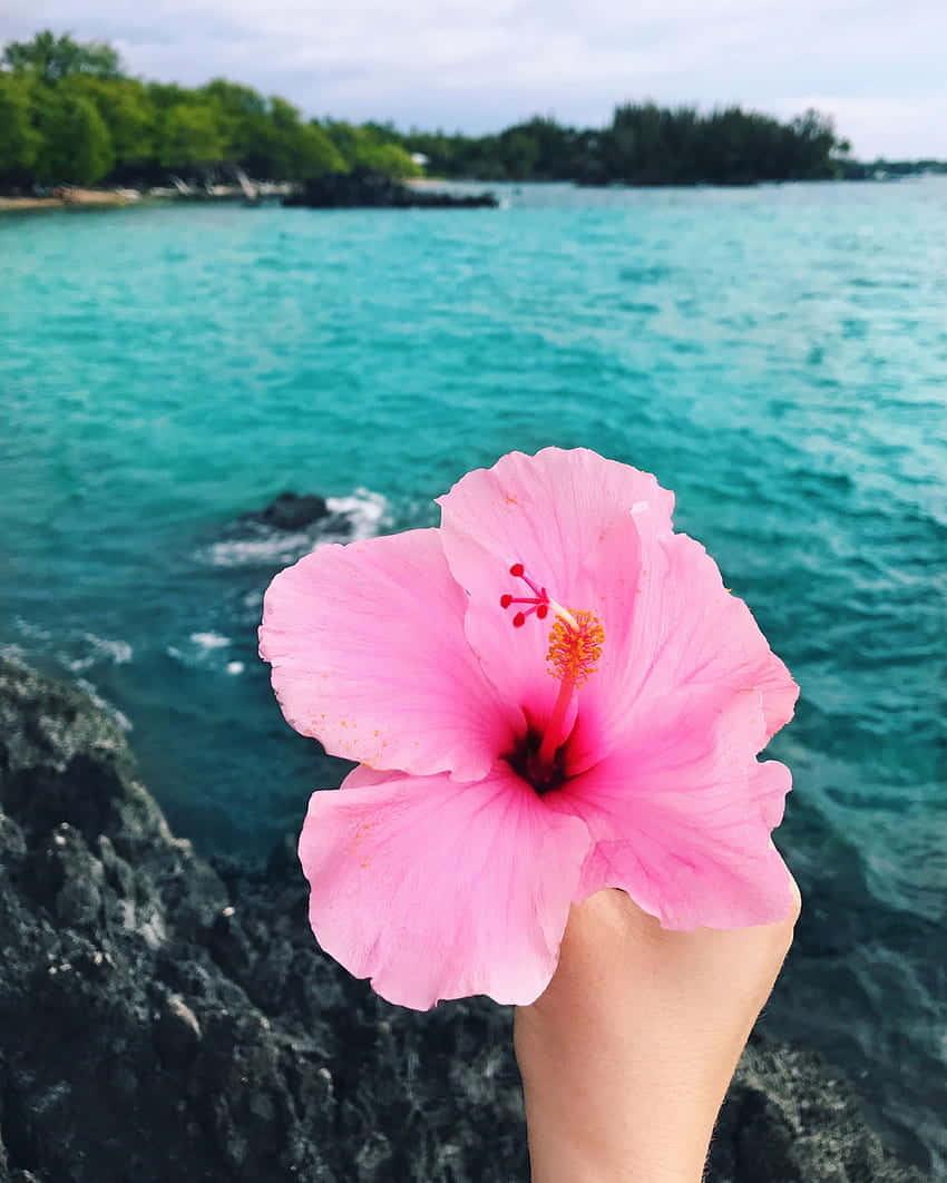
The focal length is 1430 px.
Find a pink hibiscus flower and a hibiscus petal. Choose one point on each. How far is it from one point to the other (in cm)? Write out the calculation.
Pink hibiscus flower: pixel (526, 727), depth ≈ 36.2 cm
Hibiscus petal: pixel (441, 886), depth ≈ 35.3 cm
Gap across the image ≈ 4.4 cm
Depth gap = 36.2 - 35.3 = 0.9 cm
Total distance = √(gap across the image² + depth gap²) = √(4.4² + 0.9²) = 4.5 cm
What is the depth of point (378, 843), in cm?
35.3
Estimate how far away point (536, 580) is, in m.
0.361
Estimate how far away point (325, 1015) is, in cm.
43.8
